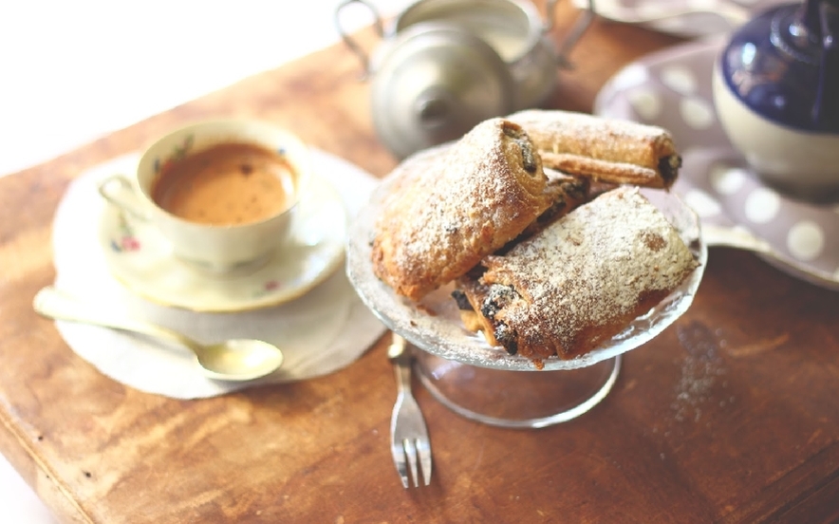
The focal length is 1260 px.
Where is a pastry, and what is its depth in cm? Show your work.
Pixel: (577, 279)
Edge pixels: (467, 325), (678, 233)
Size in pixels = sqrt((678 - 467)**2 + (325 - 233)**2) = 230 px
Physical size ~ 10.6 cm
Depth = focal length * physical size / size in pixels = 1260 * 10.6 / 230 = 58.1 cm
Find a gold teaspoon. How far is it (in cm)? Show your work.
Pixel: (205, 354)
Edge pixels: (34, 299), (277, 367)
Size in pixels = sqrt((277 - 34)**2 + (367 - 299)**2) = 252 px
Physical size ~ 13.0 cm
Depth = focal length * physical size / size in pixels = 1260 * 13.0 / 252 = 65.0 cm
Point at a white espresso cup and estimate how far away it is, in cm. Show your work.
Pixel: (205, 234)
Edge pixels: (106, 198), (304, 189)
Size in pixels = sqrt((304 - 106)**2 + (198 - 189)**2) = 198 px
Physical size ~ 10.7 cm
Depth = focal length * physical size / size in pixels = 1260 * 10.7 / 198 = 68.1 cm
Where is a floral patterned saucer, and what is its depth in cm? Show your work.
Pixel: (237, 289)
Edge pixels: (110, 270), (344, 249)
Size in pixels = sqrt((344 - 110)**2 + (270 - 249)**2) = 235 px
Physical size ~ 12.8 cm
Depth = focal length * physical size / size in pixels = 1260 * 12.8 / 235 = 68.6 cm
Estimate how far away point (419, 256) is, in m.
0.59
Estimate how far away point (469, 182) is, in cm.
59.0
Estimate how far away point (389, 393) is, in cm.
64.4
